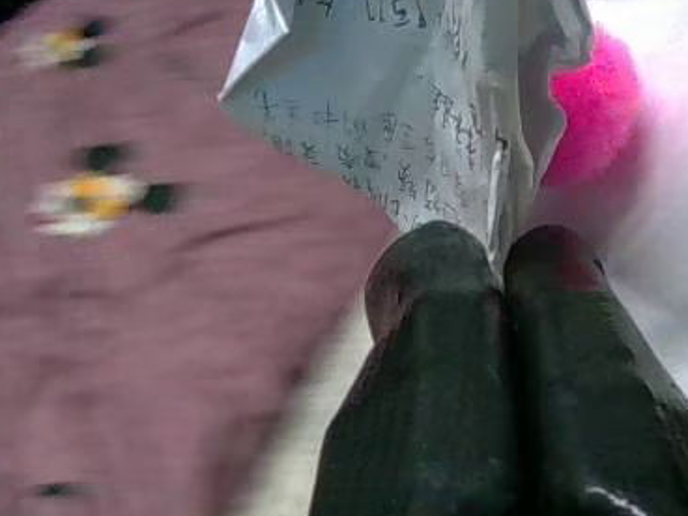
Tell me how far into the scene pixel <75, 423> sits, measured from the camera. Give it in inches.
20.2

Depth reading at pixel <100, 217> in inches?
27.2

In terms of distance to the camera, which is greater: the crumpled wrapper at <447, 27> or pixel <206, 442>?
pixel <206, 442>

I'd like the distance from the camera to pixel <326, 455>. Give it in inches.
2.6

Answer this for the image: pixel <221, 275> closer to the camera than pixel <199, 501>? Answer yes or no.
no

